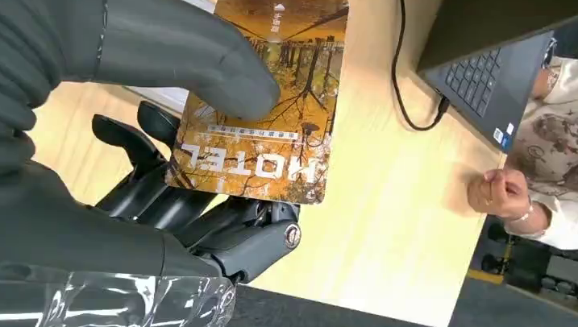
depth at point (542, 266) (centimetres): 207.3
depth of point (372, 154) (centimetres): 42.1
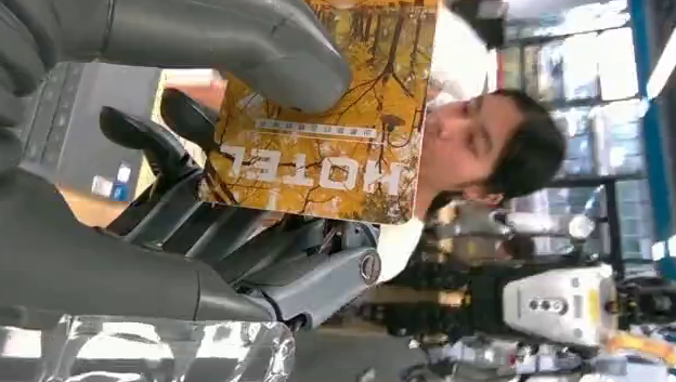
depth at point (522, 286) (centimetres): 156.4
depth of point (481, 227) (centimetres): 166.4
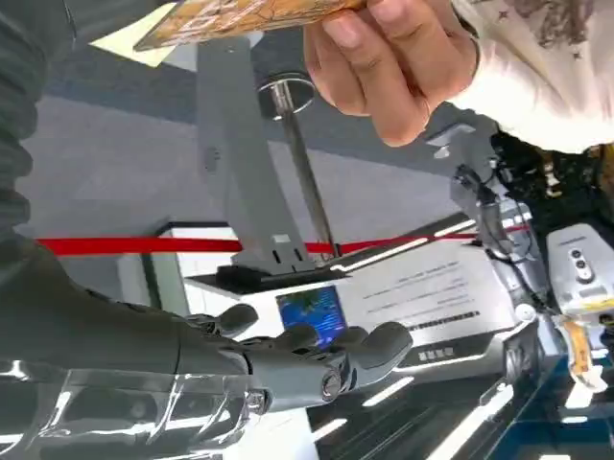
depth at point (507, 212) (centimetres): 160.7
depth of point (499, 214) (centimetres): 162.0
